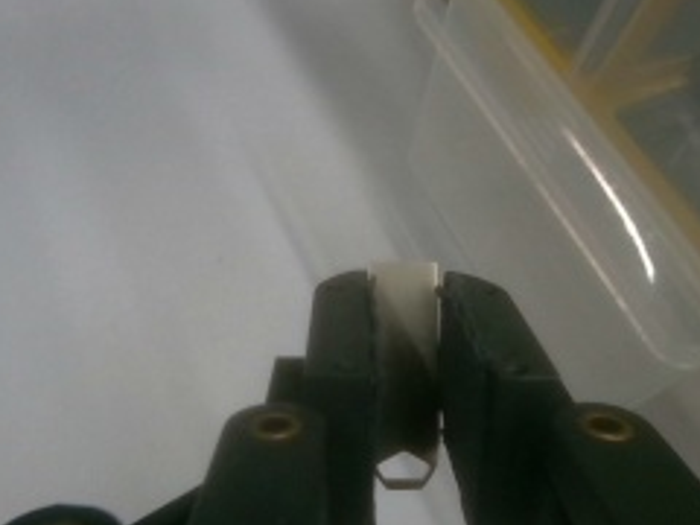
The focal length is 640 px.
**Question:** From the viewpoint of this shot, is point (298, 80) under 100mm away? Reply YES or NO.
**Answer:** NO

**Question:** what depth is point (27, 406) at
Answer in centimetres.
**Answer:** 18.9

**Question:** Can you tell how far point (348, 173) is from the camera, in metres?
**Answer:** 0.254

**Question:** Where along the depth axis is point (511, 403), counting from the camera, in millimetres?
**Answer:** 72

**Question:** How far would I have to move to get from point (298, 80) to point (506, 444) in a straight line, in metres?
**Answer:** 0.231

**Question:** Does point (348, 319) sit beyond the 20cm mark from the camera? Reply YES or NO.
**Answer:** NO

